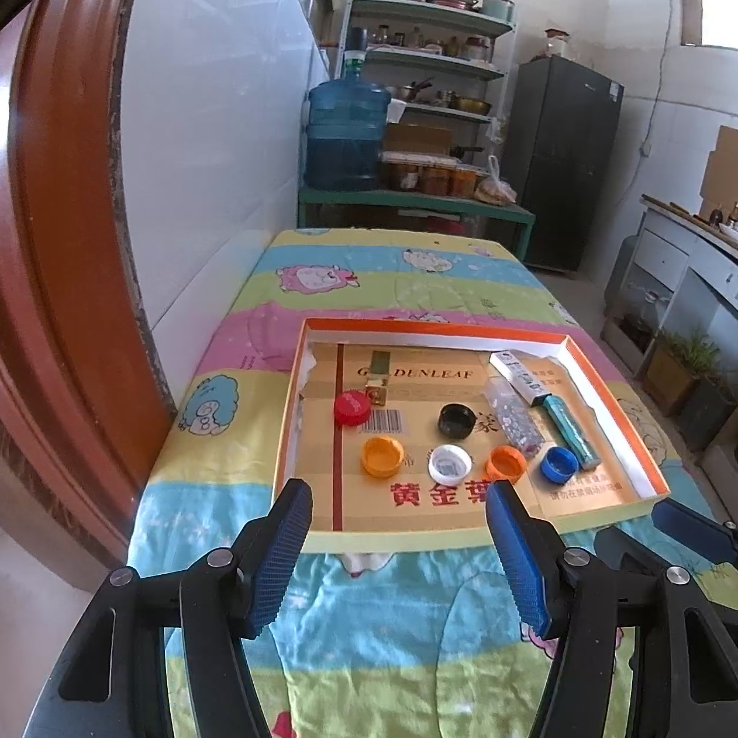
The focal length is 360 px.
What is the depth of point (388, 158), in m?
1.02
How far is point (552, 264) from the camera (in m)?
2.21
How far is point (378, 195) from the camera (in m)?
1.04
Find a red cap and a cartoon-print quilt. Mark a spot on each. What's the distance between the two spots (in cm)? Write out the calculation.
Red cap: at (351, 406), depth ≈ 28.4 cm
Cartoon-print quilt: at (380, 649), depth ≈ 16.5 cm
Offset in the image plane ≈ 13.6 cm
Depth offset = 28.4 - 16.5 = 11.9 cm
Total distance = sqrt(offset in the image plane^2 + depth offset^2) = sqrt(13.6^2 + 11.9^2) = 18.1 cm
